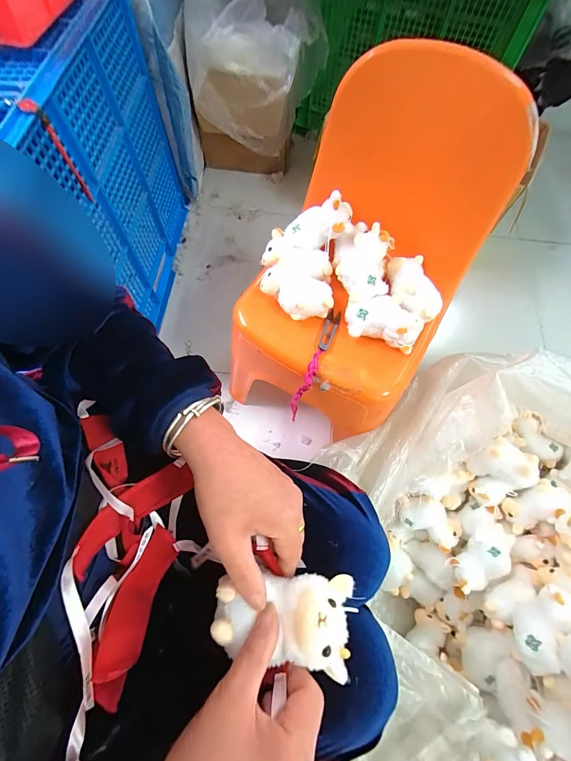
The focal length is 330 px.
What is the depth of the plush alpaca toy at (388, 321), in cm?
55.5
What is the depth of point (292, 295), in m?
0.538
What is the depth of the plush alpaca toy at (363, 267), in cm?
56.8
